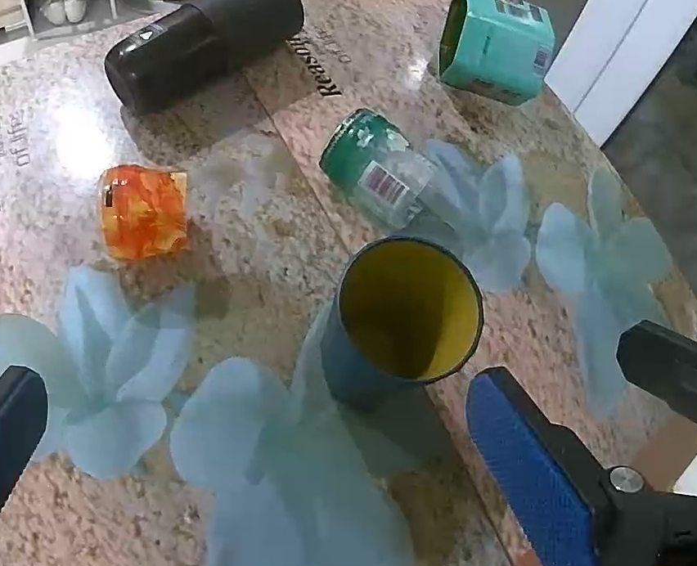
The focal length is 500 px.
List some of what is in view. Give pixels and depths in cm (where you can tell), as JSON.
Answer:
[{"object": "orange jar", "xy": [145, 211], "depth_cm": 29.3}, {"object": "green-lidded glass jar", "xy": [378, 168]}, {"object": "dark blue cup", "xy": [398, 320], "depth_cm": 33.0}, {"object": "teal box", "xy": [496, 43], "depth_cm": 40.7}, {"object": "black cylinder", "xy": [202, 42], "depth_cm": 36.1}]

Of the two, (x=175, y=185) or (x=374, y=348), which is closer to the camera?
(x=175, y=185)

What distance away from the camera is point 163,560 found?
0.27m

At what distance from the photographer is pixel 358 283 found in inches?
11.20

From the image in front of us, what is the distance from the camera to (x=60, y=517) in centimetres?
26.1

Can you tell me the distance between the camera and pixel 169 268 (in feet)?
1.14

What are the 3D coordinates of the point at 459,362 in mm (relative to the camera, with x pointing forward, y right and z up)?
(240, 55, -39)

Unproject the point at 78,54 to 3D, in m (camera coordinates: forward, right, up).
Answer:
(0.408, -0.263, 0.226)

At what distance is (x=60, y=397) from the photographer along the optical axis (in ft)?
0.96

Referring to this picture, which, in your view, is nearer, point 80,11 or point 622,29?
point 622,29

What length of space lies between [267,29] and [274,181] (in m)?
0.14

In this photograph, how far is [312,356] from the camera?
0.34 metres

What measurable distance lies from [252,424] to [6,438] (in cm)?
24.0

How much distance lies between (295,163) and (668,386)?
0.34 meters

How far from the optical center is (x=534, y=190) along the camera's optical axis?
44.9 cm

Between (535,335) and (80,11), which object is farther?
(80,11)

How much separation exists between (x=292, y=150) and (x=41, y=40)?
59.30 inches

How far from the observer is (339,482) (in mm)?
314
